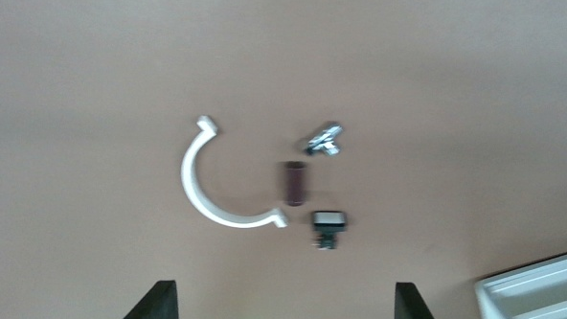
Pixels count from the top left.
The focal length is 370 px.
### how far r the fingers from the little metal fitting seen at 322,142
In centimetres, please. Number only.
37.1

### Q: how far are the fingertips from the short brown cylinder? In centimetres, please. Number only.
37.7

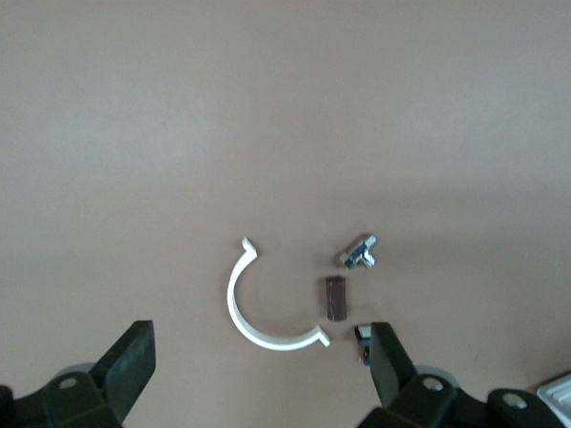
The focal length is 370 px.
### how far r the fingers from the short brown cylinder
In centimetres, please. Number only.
39.0

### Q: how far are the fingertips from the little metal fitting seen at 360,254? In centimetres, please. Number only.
39.1

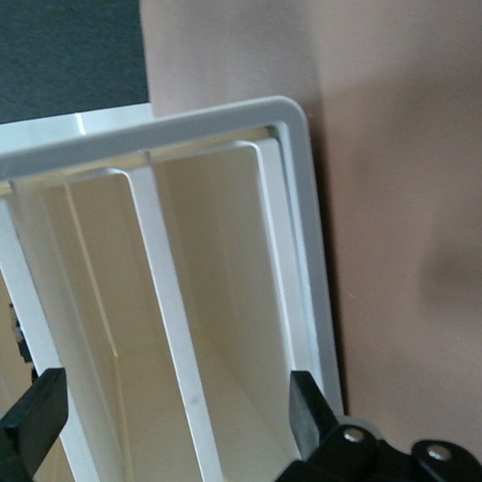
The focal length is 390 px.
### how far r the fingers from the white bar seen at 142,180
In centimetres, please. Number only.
9.8

